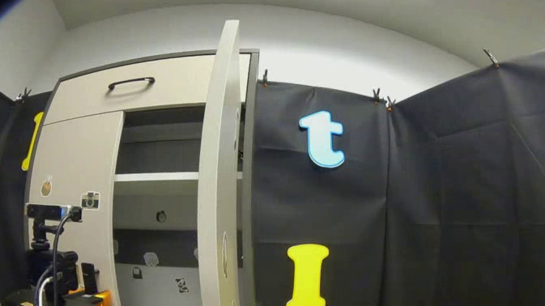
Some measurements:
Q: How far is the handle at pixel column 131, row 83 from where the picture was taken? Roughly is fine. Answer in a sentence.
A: In this image, the depth of the handle at pixel column 131, row 83 is roughly 19 in.
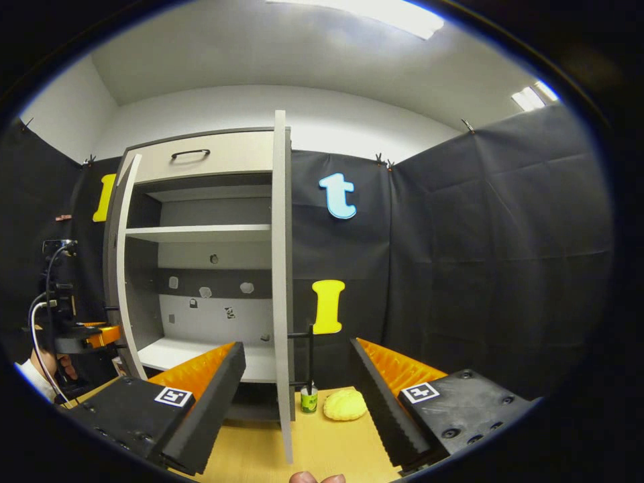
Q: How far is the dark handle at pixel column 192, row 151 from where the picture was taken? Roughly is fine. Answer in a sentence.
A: In this image, the depth of the dark handle at pixel column 192, row 151 is roughly 17 in.
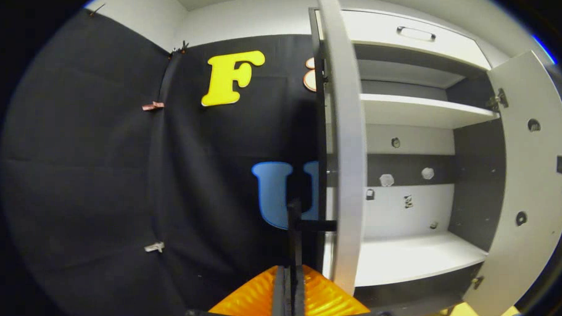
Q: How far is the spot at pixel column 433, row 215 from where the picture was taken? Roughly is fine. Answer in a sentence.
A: In this image, the depth of the spot at pixel column 433, row 215 is roughly 21 in.
